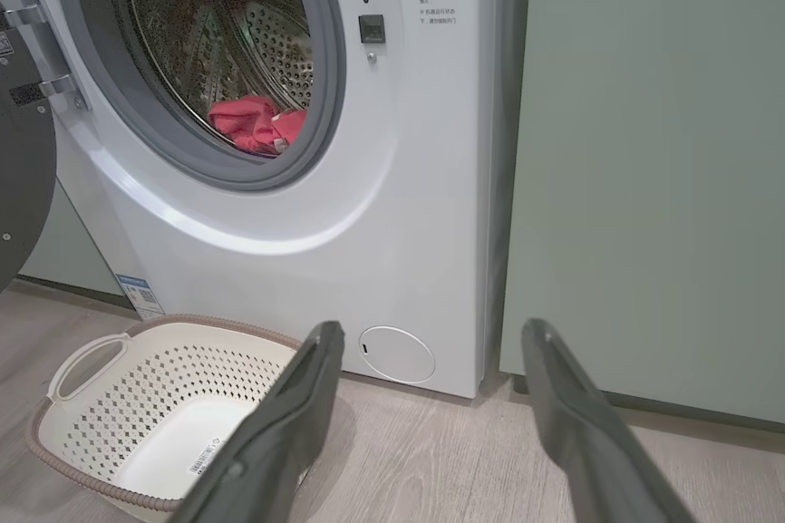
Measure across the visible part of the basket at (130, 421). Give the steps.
Physical span: about 26.0 cm
Edges: (81, 484), (212, 318)
Span in the image = sqrt((212 - 81)^2 + (484 - 318)^2) = 211 px
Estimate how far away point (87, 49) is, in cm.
51.2
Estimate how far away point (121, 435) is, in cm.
63.0
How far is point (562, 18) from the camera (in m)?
0.354
